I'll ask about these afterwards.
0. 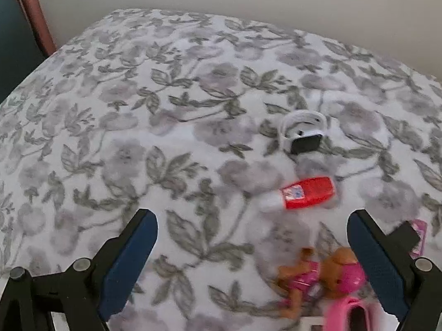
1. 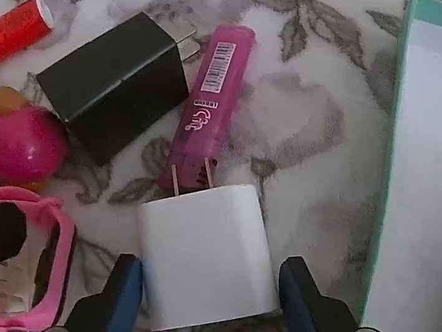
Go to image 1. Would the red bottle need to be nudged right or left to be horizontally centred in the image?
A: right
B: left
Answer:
A: right
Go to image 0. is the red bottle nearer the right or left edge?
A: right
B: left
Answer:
A: right
